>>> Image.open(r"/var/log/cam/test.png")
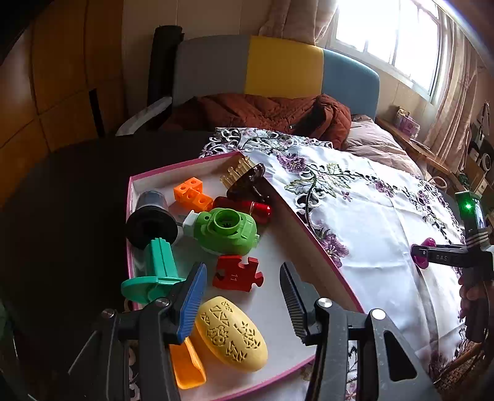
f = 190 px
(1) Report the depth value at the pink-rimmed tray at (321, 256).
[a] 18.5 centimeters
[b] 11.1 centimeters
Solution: a
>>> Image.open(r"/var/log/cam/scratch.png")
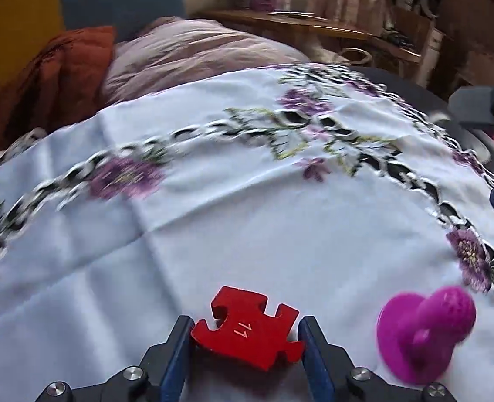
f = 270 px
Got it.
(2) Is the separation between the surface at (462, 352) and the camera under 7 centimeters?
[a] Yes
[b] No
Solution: b
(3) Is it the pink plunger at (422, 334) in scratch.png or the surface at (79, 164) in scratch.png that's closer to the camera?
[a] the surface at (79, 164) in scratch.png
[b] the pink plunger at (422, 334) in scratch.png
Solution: b
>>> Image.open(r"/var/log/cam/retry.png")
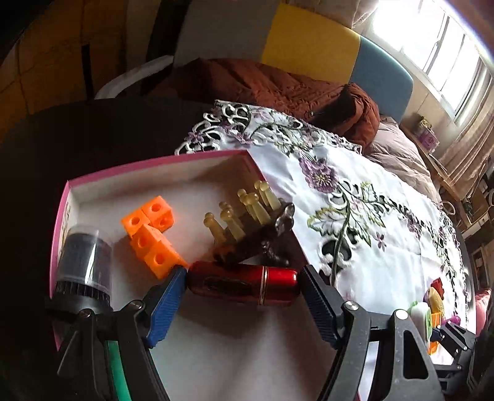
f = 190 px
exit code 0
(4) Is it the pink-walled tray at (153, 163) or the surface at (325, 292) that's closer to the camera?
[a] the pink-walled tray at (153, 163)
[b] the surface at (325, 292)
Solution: b
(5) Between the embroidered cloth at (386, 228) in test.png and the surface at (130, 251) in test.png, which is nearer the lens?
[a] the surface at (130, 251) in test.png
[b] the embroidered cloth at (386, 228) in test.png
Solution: a
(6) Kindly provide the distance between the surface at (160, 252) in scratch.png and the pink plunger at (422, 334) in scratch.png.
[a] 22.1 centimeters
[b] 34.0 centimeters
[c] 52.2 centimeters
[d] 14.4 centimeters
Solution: d
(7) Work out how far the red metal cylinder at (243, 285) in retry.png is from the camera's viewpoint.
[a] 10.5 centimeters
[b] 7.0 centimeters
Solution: a
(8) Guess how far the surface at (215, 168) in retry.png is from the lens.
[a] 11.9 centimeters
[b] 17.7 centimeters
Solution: b
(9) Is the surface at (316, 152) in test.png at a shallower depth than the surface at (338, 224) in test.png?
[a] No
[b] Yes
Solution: a
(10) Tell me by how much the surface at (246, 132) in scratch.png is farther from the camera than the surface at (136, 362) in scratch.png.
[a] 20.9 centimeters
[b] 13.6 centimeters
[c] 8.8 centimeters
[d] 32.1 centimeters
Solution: b
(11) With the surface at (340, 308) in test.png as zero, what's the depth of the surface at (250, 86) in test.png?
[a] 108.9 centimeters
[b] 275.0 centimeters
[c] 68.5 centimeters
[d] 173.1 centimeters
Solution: c
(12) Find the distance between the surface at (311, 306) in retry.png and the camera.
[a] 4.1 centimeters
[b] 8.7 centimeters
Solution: b
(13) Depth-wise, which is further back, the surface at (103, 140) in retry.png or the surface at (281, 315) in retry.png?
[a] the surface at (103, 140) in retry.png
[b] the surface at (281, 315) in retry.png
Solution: a
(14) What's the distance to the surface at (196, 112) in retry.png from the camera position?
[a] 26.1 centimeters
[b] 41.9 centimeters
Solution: a
